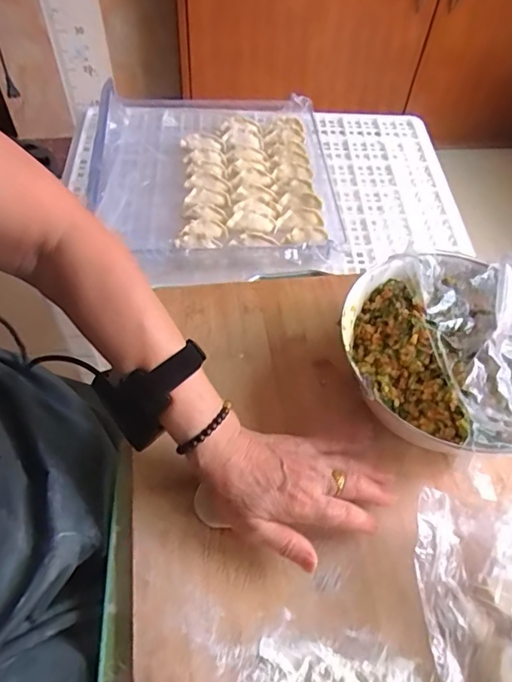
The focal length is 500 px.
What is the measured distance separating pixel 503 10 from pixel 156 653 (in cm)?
150.5

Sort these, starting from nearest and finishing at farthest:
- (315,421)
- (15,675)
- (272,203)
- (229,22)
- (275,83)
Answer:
(15,675), (315,421), (272,203), (229,22), (275,83)

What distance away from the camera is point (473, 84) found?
138.8 centimetres

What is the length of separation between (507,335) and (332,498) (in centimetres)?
20.5

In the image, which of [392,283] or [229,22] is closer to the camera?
[392,283]

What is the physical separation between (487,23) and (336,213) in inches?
34.00

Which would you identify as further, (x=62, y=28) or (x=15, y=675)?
(x=62, y=28)

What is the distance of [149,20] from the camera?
3.918ft

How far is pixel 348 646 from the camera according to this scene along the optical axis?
0.365 m

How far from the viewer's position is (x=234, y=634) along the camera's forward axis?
36.7 cm

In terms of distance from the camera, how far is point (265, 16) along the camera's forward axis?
48.06 inches

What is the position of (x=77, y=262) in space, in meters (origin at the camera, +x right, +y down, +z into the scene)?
(-0.118, -0.052, 0.332)

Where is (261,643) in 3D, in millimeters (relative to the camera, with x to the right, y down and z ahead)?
(4, 221, 365)

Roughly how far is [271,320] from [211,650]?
304 mm

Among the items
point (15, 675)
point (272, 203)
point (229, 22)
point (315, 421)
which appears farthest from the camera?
point (229, 22)

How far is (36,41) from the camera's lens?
1.221 m

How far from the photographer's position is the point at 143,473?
0.429m

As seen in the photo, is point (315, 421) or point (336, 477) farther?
point (315, 421)

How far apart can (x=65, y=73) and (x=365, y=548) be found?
138.6 cm

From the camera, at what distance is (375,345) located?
1.544 feet

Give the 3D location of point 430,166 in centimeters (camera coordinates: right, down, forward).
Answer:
(31.2, -31.2, 89.6)

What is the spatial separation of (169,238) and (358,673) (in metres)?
0.592

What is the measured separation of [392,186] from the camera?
2.850ft
